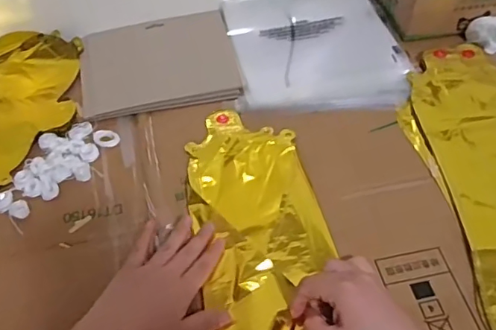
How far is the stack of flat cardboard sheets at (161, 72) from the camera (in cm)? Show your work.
Opposite edges: (80, 80), (236, 54)
Physical size ~ 21.0 cm
Apparent size = sqrt((236 - 80)**2 + (80 - 54)**2) = 158 px
Focal length ~ 510 px
Distance = focal length * physical size / apparent size = 510 * 21.0 / 158 = 67.8 cm
